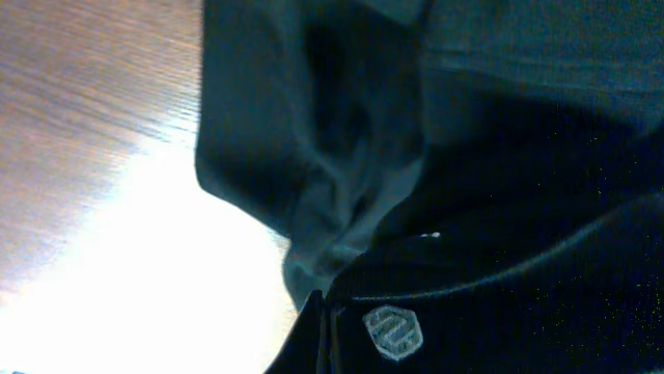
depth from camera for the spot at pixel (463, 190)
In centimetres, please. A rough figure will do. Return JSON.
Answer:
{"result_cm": 17}
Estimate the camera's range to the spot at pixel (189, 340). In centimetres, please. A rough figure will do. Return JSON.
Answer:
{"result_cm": 30}
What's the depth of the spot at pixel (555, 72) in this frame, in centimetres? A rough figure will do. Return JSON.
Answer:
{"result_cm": 14}
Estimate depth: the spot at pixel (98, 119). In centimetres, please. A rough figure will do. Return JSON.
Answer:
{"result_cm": 19}
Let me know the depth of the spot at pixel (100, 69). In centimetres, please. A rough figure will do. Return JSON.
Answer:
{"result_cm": 18}
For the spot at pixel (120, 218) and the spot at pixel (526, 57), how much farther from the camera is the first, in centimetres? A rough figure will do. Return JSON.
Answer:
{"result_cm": 10}
